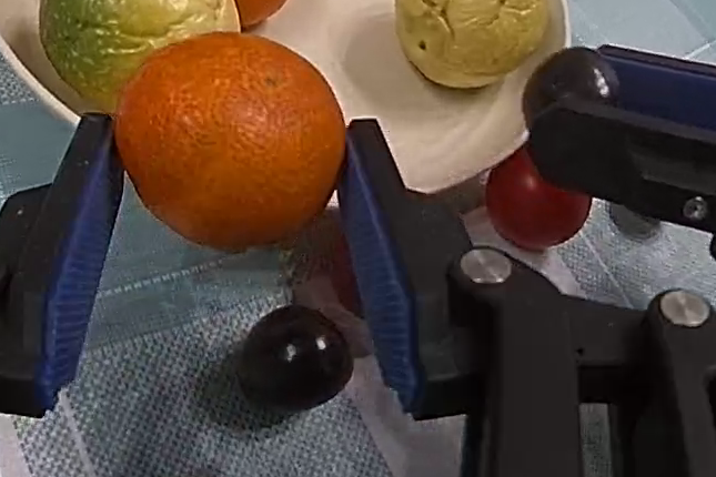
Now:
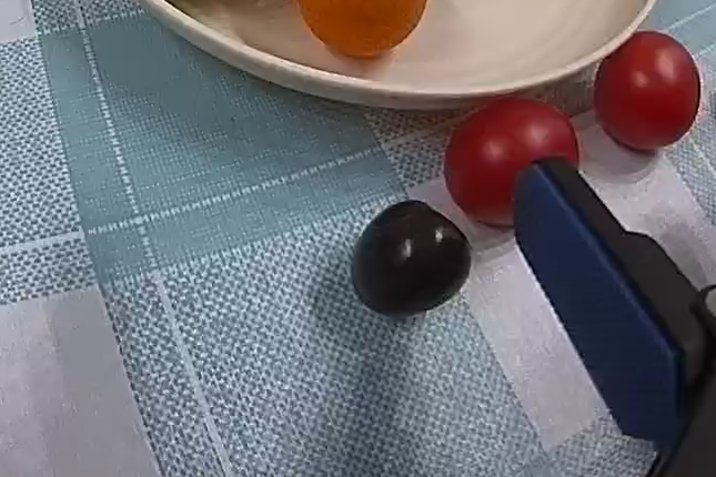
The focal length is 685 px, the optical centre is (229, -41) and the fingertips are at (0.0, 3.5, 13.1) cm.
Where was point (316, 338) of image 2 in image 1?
[205, 429]
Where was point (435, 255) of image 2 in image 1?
[318, 359]
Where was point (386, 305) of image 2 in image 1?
[272, 401]
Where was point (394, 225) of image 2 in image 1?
[278, 330]
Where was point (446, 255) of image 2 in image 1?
[328, 359]
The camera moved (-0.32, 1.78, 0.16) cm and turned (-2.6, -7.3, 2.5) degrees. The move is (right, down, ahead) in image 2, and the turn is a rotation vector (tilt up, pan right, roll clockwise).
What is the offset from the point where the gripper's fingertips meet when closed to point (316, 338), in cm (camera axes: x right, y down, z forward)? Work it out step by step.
Same point in image 1: (205, 429)
Lens distortion: too large to triangulate
Estimated depth ≈ 12.6 cm
Right of the camera ≈ 1.8 cm
Down from the camera ≈ 7.9 cm
From the fingertips = (right, down, depth) - fingertips = (1.8, 7.9, 12.6) - (0.0, 3.5, 13.1) = (1.8, 4.4, -0.5) cm
Between the fingers? no
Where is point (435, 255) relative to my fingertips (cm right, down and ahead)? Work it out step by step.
Same point in image 1: (318, 359)
Lens distortion: too large to triangulate
Estimated depth ≈ 11.9 cm
Right of the camera ≈ 4.0 cm
Down from the camera ≈ 5.7 cm
From the fingertips = (right, down, depth) - fingertips = (4.0, 5.7, 11.9) - (0.0, 3.5, 13.1) = (4.0, 2.2, -1.2) cm
Between the fingers? no
